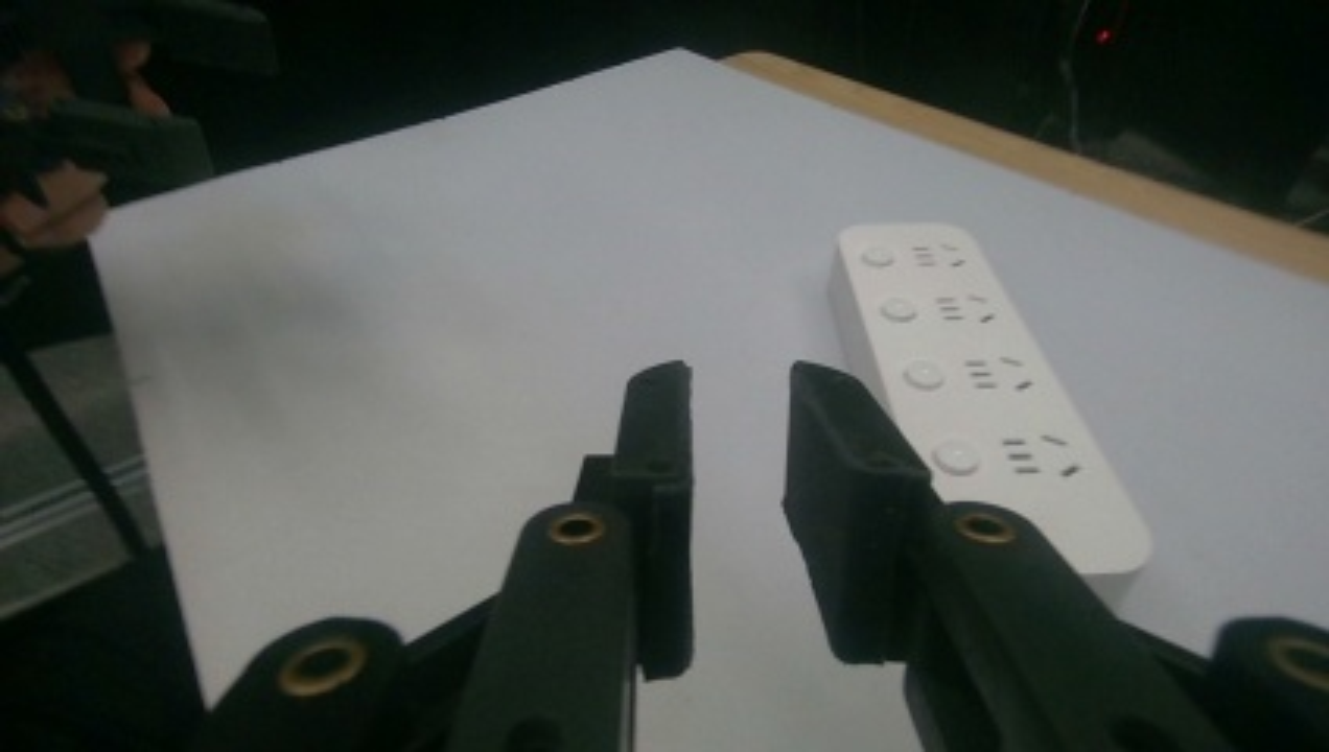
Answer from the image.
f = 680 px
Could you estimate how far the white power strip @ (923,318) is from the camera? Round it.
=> 0.29 m
